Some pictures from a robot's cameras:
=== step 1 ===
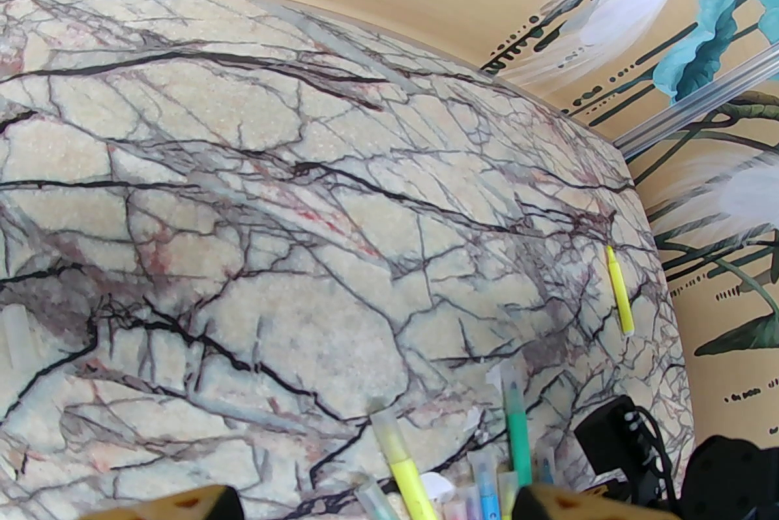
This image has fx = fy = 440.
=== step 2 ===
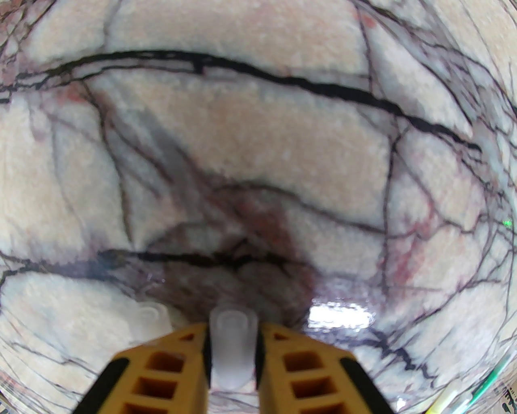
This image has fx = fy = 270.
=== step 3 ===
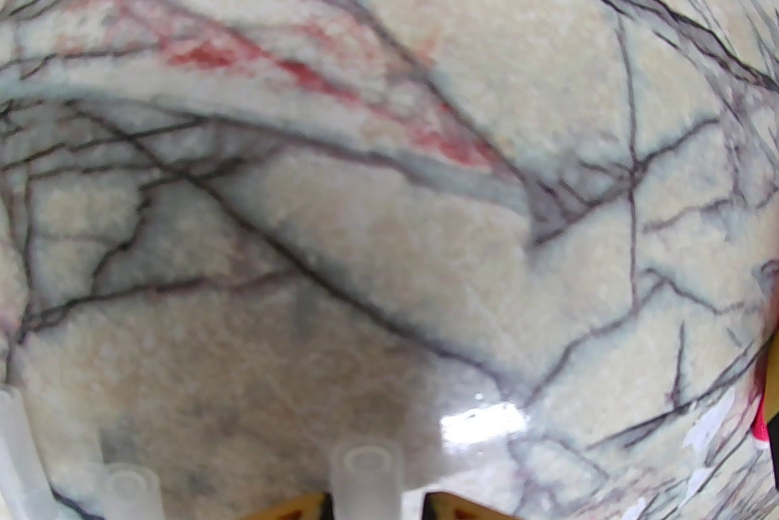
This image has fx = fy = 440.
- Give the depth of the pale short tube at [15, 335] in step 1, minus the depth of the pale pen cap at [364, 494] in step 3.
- 7 cm
